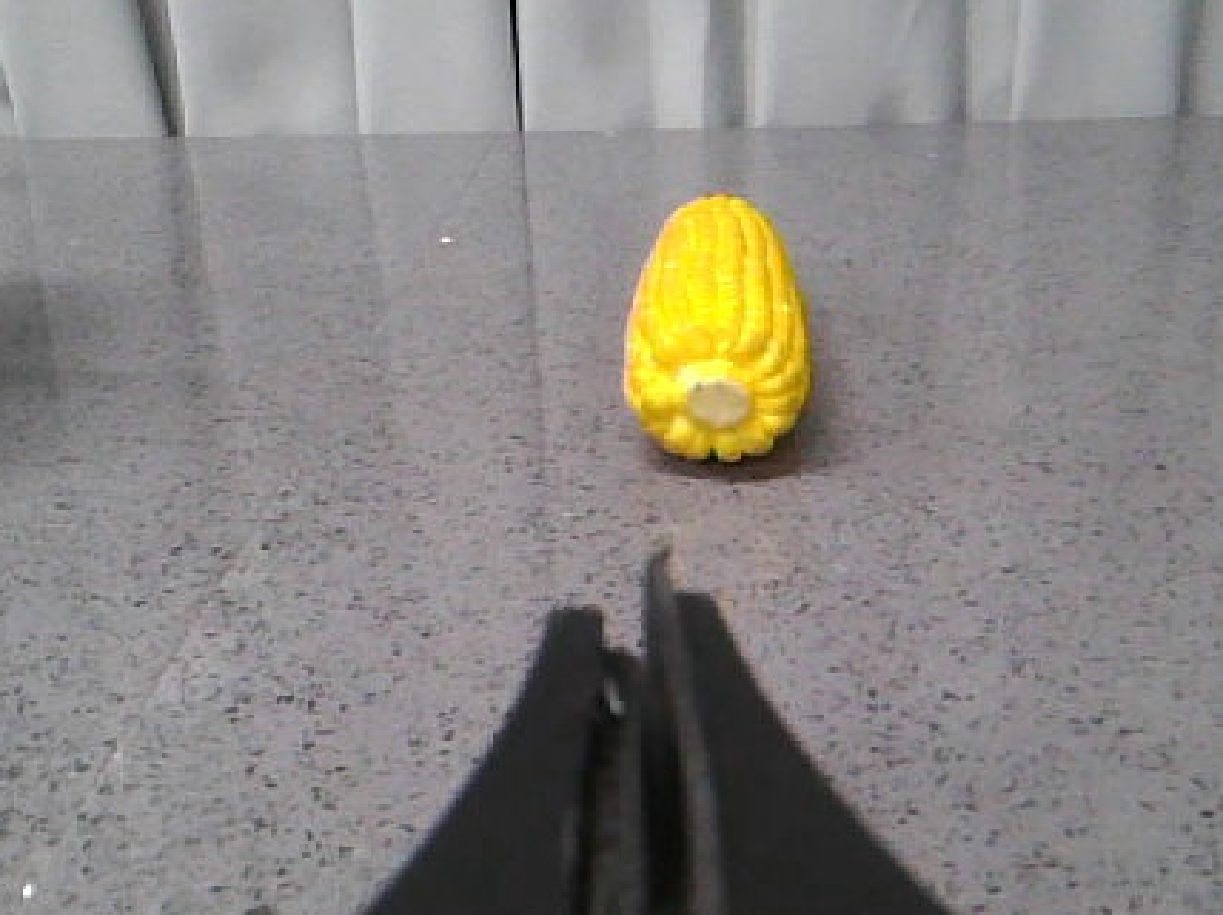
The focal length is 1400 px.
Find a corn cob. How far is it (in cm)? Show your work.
Pixel: (716, 323)
Endpoints: (625, 329), (808, 329)
Size in the image = 808 − 625 = 183 px
Physical size ≈ 5.1 cm
Distance = focal length × physical size / size in the image = 1400 × 5.1 / 183 = 39.0 cm
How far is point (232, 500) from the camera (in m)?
0.377
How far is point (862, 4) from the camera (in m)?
0.738
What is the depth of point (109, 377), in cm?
46.2
